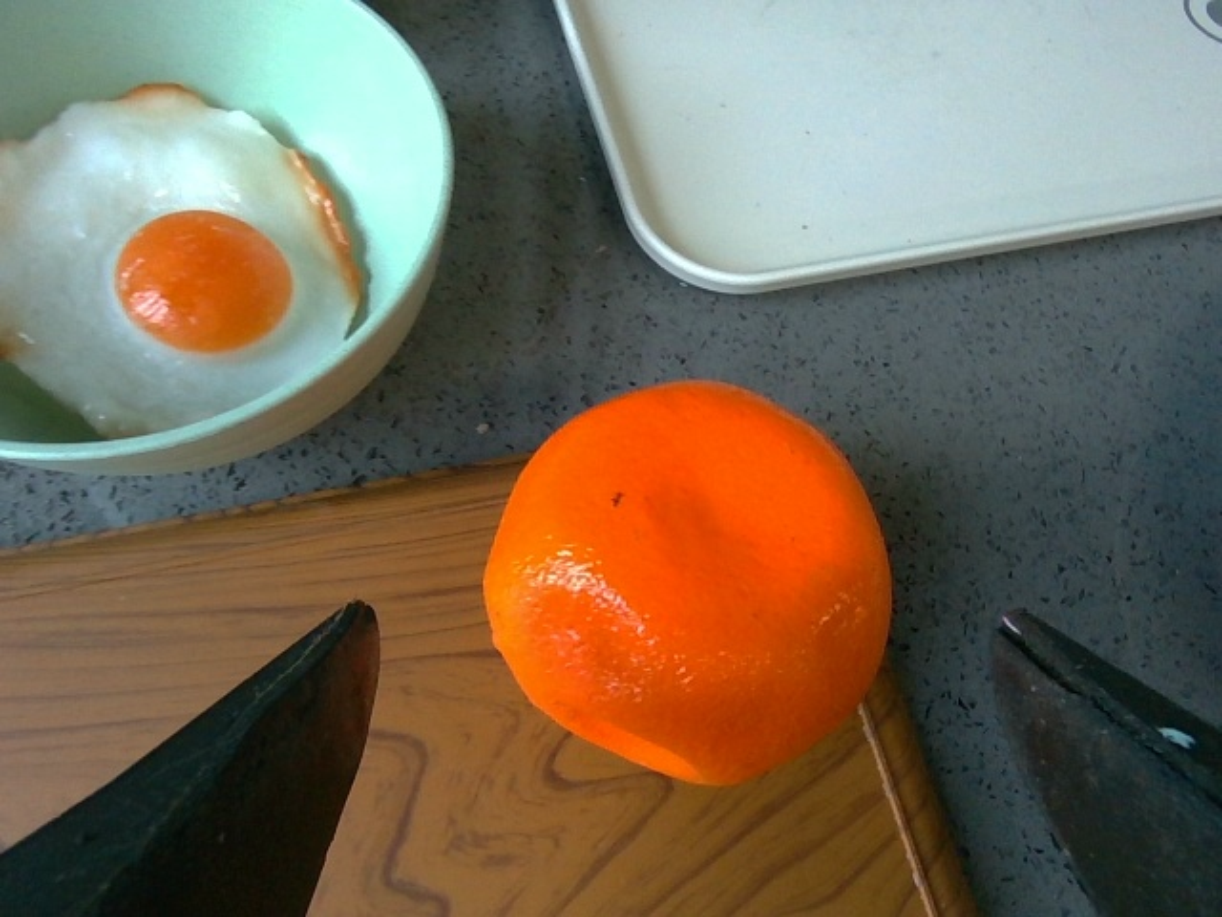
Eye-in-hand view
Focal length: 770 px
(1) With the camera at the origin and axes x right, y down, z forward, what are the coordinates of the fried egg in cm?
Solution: [-9.7, -4.4, 17.1]
